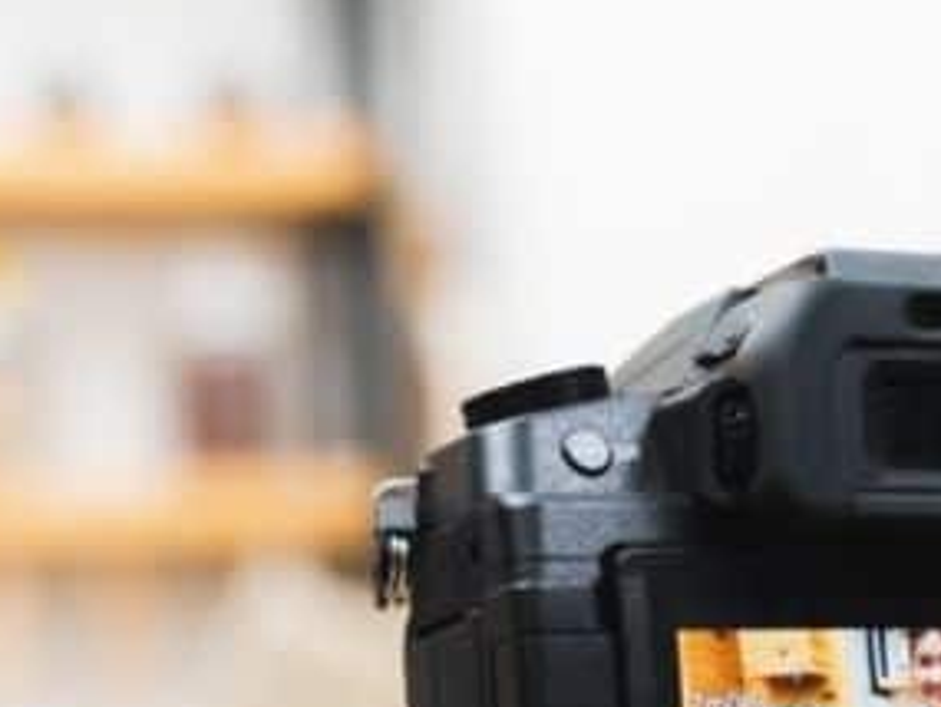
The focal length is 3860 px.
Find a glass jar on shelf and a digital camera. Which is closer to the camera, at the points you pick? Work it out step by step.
Glass jar on shelf: pixel (232, 341), depth ≈ 188.6 cm
Digital camera: pixel (883, 678), depth ≈ 52.3 cm
Comparison: 52.3 < 188.6
Closer to the camera: digital camera
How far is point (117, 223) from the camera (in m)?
1.913
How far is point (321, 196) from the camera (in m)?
1.864
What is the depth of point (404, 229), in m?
1.882
